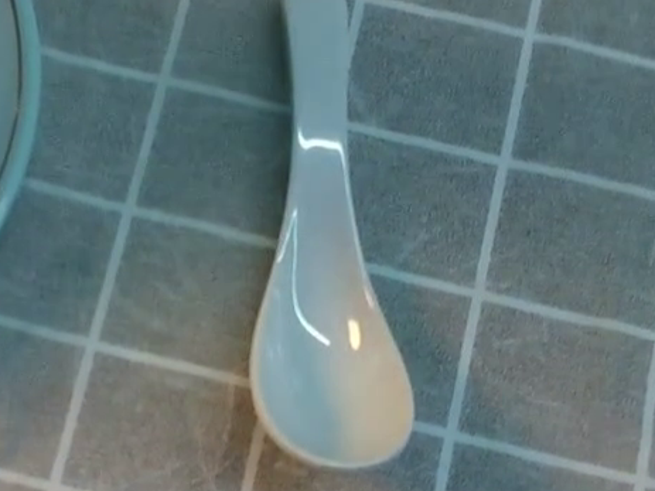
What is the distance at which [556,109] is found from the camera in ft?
1.213

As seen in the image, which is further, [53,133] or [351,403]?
[53,133]

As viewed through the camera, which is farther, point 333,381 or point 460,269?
point 460,269

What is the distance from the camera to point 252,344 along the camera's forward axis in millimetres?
323

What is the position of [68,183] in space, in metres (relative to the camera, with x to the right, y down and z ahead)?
(-0.070, -0.017, 0.343)

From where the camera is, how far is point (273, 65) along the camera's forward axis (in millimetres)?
362

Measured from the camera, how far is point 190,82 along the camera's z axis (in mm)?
356

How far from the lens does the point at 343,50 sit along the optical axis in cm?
36.0

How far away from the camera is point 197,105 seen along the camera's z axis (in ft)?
1.164

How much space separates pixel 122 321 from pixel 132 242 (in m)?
0.022

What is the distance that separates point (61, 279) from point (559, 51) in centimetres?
15.4

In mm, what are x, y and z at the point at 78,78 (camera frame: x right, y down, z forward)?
(-69, -46, 352)

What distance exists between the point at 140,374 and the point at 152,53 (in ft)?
0.301

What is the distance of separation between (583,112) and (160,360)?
0.137 metres

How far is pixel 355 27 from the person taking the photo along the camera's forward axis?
14.53 inches

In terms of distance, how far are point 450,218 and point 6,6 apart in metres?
0.133

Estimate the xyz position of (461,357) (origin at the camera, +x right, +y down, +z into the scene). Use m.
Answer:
(0.035, 0.030, 0.344)

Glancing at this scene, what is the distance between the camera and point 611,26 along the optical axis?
0.380m

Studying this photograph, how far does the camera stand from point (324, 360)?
1.048 ft

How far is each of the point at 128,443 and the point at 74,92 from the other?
0.324 feet

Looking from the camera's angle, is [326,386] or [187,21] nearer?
[326,386]
